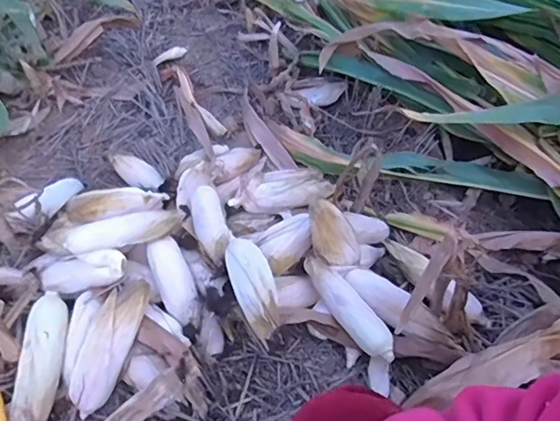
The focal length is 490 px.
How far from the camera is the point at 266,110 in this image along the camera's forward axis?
148.6cm

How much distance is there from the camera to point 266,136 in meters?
1.339

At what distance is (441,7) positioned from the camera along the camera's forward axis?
130.0 centimetres

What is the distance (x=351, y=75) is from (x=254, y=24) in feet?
1.952

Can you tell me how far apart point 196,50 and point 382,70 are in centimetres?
77.1

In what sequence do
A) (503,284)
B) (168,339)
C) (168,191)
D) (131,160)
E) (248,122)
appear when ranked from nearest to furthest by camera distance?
(168,339) → (503,284) → (168,191) → (131,160) → (248,122)

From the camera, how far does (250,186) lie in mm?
1052

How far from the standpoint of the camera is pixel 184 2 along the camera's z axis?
2.150 metres

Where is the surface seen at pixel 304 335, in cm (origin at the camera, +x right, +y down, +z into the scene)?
(4.4, 22.8, 90.2)

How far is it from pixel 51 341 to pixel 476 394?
745 mm

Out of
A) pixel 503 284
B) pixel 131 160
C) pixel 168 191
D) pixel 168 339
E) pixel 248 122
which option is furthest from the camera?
pixel 248 122

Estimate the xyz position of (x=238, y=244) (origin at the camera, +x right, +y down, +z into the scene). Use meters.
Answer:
(-0.076, 0.061, 0.898)

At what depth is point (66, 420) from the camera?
83.4 centimetres

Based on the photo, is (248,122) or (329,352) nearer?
(329,352)

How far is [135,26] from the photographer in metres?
1.964

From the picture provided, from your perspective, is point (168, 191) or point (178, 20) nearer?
point (168, 191)

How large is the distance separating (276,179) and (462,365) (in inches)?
25.19

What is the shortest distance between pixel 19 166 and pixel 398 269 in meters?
1.040

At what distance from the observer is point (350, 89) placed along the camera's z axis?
4.697ft

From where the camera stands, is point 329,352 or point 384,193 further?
point 384,193

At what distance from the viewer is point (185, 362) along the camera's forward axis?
31.09 inches

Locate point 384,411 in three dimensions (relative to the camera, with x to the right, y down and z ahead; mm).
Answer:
(85, 163, 399)

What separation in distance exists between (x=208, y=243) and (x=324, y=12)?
42.24 inches
